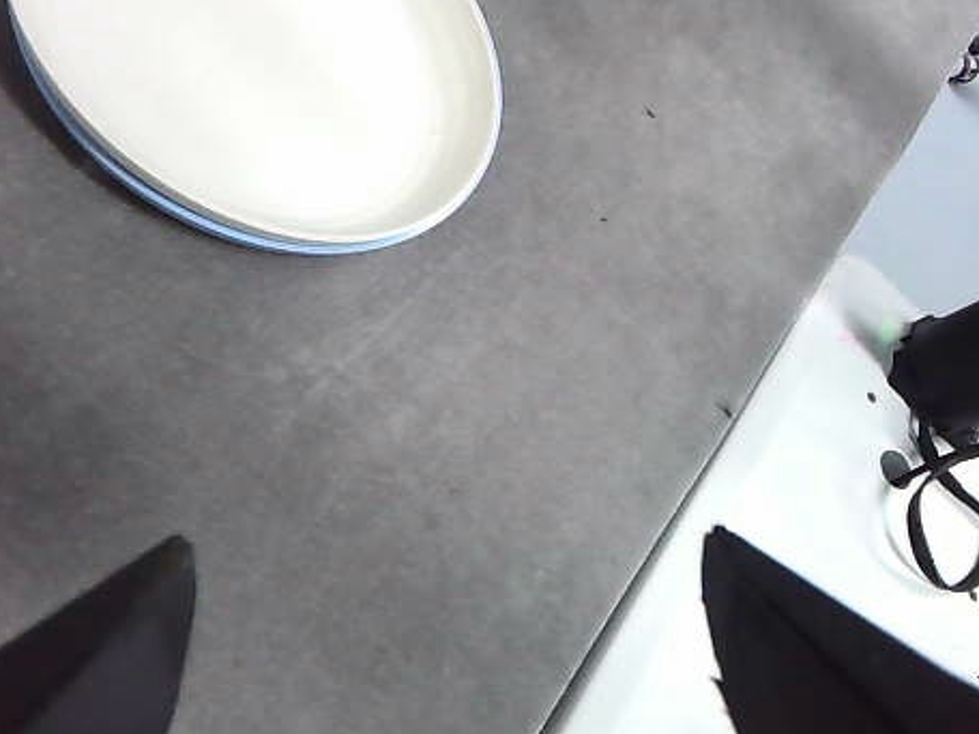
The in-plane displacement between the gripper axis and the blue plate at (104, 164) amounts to 4.9 inches to the left and 0.1 inches up.
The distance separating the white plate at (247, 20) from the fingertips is 13.3 inches.
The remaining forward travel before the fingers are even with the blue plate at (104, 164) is 9.4 inches.
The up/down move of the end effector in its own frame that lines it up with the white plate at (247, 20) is 1.9 inches up.
